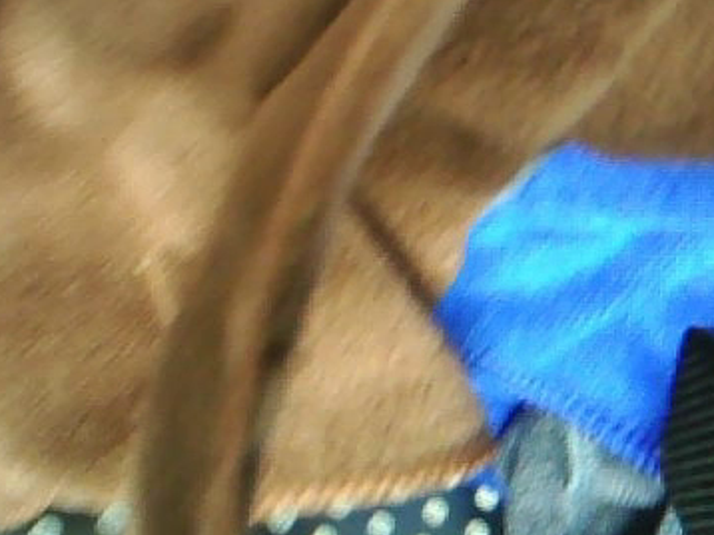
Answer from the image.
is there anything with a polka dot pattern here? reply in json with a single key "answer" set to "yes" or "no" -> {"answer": "yes"}
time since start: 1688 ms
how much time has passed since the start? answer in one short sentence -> 1688 ms have passed since the start.
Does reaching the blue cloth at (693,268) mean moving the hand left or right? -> right
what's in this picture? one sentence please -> a blurry close-up of a rumpled brown fuzzy cloth with a blue cloth on the right, something grey below that, and a dark material with white dots along the bottom.
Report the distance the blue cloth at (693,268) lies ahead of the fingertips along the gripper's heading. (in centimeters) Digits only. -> 4.9
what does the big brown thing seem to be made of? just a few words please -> soft, fuzzy fabric
